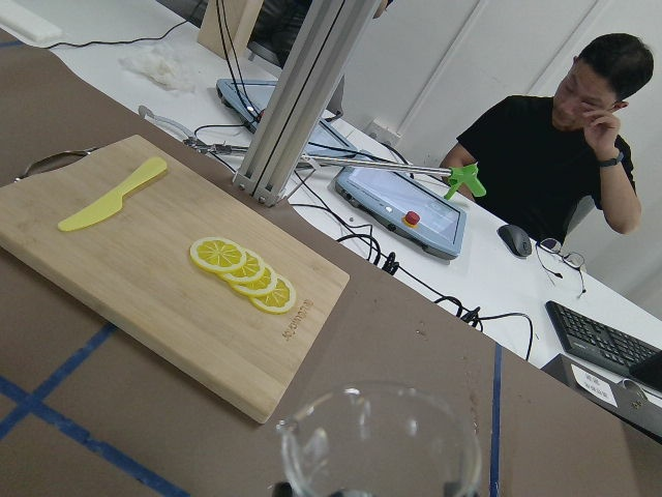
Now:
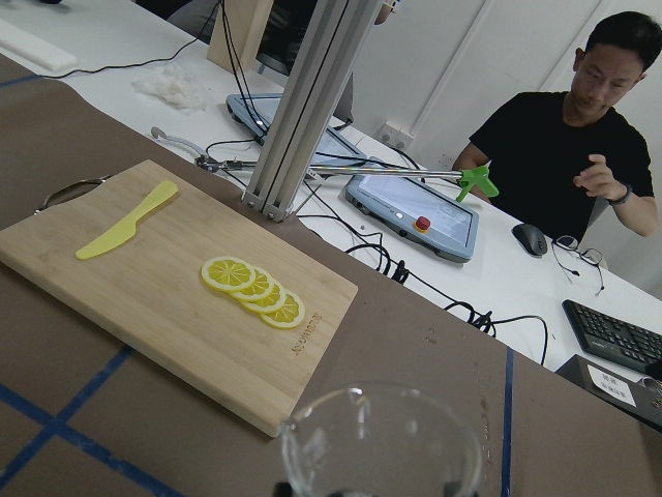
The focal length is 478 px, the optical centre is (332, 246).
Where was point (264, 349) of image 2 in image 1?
[253, 333]
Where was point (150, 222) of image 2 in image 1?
[137, 197]
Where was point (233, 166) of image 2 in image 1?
[222, 150]
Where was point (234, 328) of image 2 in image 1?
[223, 310]
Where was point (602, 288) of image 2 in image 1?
[583, 291]
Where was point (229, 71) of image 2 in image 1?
[219, 56]
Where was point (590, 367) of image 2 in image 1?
[573, 366]
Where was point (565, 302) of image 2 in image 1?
[548, 303]
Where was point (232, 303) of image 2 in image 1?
[221, 285]
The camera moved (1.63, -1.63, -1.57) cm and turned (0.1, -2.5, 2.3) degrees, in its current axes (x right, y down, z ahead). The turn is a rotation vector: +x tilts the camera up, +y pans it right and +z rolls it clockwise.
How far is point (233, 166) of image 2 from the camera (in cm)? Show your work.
In image 1: (222, 150)
Lens distortion: small
Corrected for the turn = (222, 150) rotated by (-0.1, 2.5, -2.3) degrees = (240, 156)
Shift in y = 156 - 166 = -10 px
Pixels from centre = 156 - 246 = -90 px
Depth = (focal length × move down - pixels from centre × move ahead) / shift = (478 × (-1.63) - (-90) × (-1.57)) / (-10) = (-779.14 - 141.3) / (-10) = -920.44 / (-10) = 92.0 cm
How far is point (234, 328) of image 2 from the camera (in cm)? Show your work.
In image 1: (223, 310)
Lens distortion: small
Corrected for the turn = (223, 310) rotated by (-0.1, 2.5, -2.3) degrees = (247, 314)
Shift in y = 314 - 328 = -14 px
Pixels from centre = 314 - 246 = 68 px
Depth = (focal length × move down - pixels from centre × move ahead) / shift = (478 × (-1.63) - 68 × (-1.57)) / (-14) = (-779.14 - (-106.76)) / (-14) = -672.38 / (-14) = 48.0 cm
